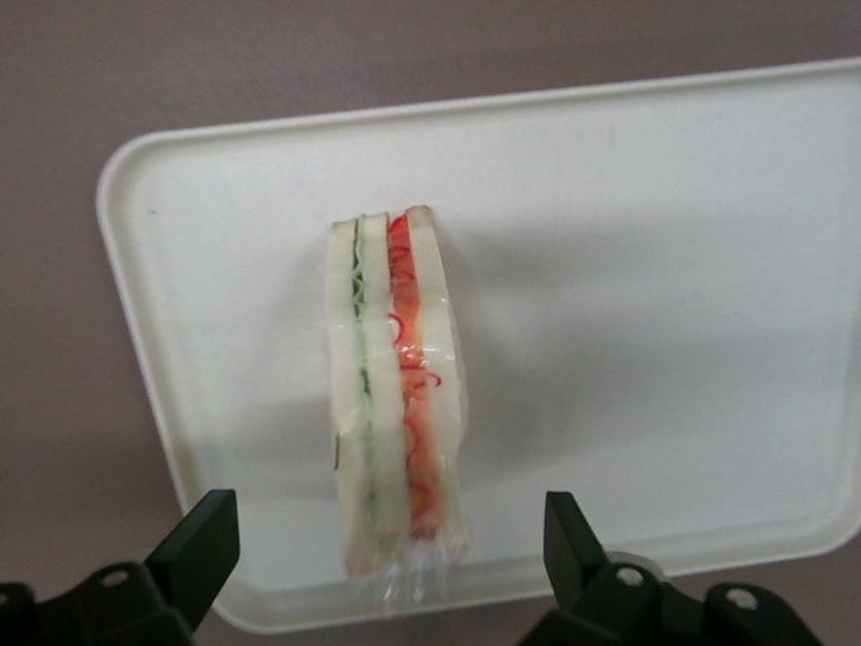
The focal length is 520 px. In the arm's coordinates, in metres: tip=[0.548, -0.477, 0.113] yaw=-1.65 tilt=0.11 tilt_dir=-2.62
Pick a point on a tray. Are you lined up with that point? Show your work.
Tray: pixel (646, 269)
Spot straight below the gripper: (395, 476)
Error right in the image ~ 0.127 m
Error up in the image ~ 0.053 m
Image right, in the arm's axes = (cos(yaw), sin(yaw)) = (cos(-1.65), sin(-1.65)) = (-0.079, -0.997)
Image up, in the arm's axes = (-sin(yaw), cos(yaw)) = (0.997, -0.079)
Move = error right * image right + error up * image up = 0.127 * (-0.079, -0.997) + 0.053 * (0.997, -0.079) = (0.043, -0.131) m
Goal = tip + move = (0.548, -0.477) + (0.043, -0.131) = (0.591, -0.608) m
Distance to move = sqrt(0.043**2 + (-0.131)**2) = 0.138 m
Lined up (within 0.02 m)? 0.138 >= 0.02, so no
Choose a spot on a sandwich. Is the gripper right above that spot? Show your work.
Sandwich: pixel (397, 390)
Spot straight below the gripper: (395, 476)
Error right in the image ~ 0.001 m
Error up in the image ~ 0.025 m
Image right, in the arm's axes = (cos(yaw), sin(yaw)) = (cos(-1.65), sin(-1.65)) = (-0.079, -0.997)
Image up, in the arm's axes = (-sin(yaw), cos(yaw)) = (0.997, -0.079)
Move = error right * image right + error up * image up = 0.001 * (-0.079, -0.997) + 0.025 * (0.997, -0.079) = (0.025, -0.003) m
Goal = tip + move = (0.548, -0.477) + (0.025, -0.003) = (0.573, -0.480) m
Distance to move = sqrt(0.025**2 + (-0.003)**2) = 0.025 m
Lined up (within 0.02 m)? 0.025 >= 0.02, so no
